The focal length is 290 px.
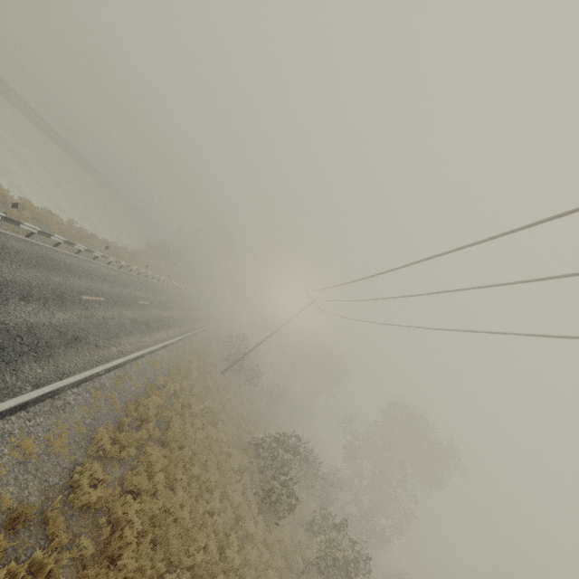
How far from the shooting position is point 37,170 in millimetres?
26547

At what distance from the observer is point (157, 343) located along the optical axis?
18859mm

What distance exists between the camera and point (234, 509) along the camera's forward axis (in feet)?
42.2

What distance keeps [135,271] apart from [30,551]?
85.0ft

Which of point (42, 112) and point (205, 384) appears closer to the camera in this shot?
point (205, 384)

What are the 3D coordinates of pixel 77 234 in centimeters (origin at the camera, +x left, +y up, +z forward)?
(1396, 360, 1905)

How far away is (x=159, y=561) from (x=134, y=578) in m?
1.54

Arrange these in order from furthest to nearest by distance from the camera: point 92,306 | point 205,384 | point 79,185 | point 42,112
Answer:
point 42,112
point 79,185
point 205,384
point 92,306

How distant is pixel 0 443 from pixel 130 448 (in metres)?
4.08

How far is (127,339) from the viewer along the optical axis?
49.4ft

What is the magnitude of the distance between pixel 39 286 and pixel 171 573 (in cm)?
1086

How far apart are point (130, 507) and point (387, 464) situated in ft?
86.7

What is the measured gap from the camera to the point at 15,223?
40.4ft

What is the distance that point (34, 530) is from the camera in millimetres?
5711

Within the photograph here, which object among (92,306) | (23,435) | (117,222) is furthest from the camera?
(117,222)

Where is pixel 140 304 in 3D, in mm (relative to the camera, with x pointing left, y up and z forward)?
(10884, -1092, 21172)

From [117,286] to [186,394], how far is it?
9.10m

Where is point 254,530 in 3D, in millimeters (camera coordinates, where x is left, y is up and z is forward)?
(1447, -10013, 12023)

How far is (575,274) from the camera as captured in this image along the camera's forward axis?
534 cm

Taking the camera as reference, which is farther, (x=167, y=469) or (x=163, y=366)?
(x=163, y=366)

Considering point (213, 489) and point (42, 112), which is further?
point (42, 112)
